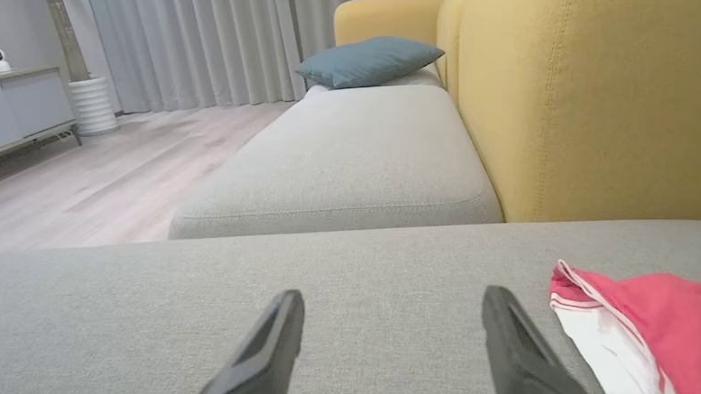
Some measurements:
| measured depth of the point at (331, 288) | 39.0 centimetres |
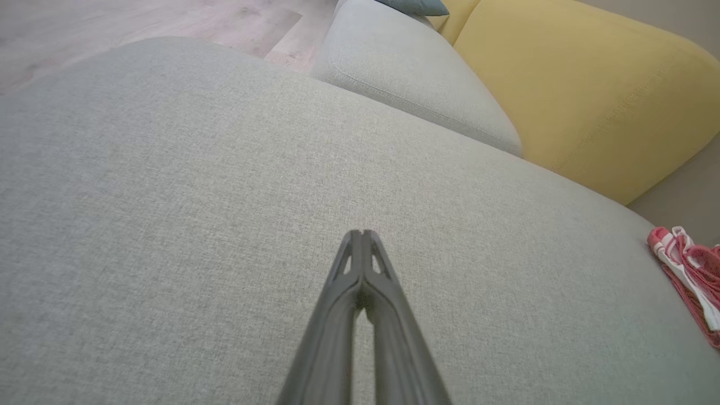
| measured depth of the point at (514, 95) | 85.6 centimetres |
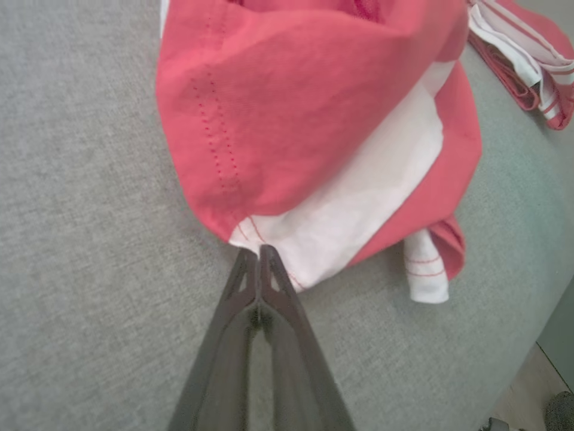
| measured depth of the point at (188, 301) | 9.6 centimetres |
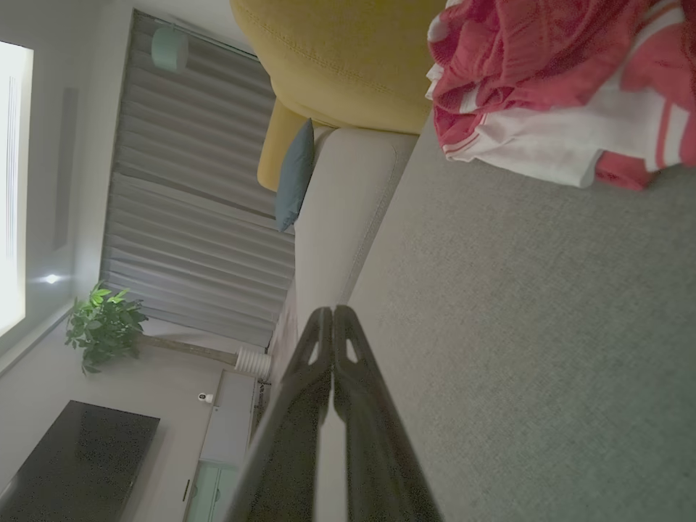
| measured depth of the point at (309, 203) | 139.9 centimetres |
